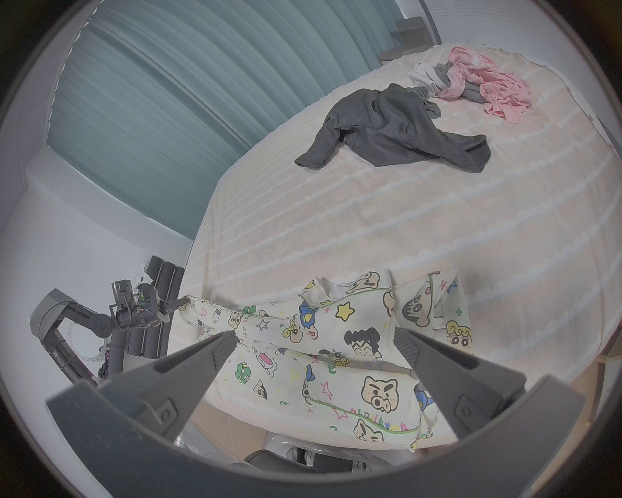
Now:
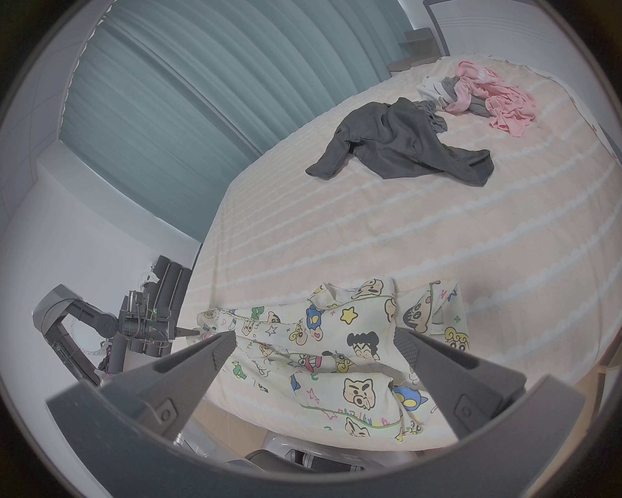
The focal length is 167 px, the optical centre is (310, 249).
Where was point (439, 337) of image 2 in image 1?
[440, 332]
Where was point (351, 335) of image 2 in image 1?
[348, 332]
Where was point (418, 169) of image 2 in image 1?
[412, 155]
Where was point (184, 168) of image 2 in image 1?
[172, 165]
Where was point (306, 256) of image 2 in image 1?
[297, 250]
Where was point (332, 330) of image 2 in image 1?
[328, 329]
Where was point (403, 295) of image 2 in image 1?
[401, 288]
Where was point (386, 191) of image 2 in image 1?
[379, 179]
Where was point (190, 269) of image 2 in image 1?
[183, 268]
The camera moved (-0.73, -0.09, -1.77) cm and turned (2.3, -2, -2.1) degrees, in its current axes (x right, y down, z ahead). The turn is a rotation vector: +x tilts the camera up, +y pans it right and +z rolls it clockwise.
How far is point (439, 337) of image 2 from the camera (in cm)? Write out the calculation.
Match in image 1: (440, 332)
Lens distortion: too large to triangulate
Depth ~ 16.8 cm
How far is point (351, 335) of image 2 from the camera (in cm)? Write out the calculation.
Match in image 1: (348, 332)
Lens distortion: too large to triangulate
Depth ~ 20.1 cm
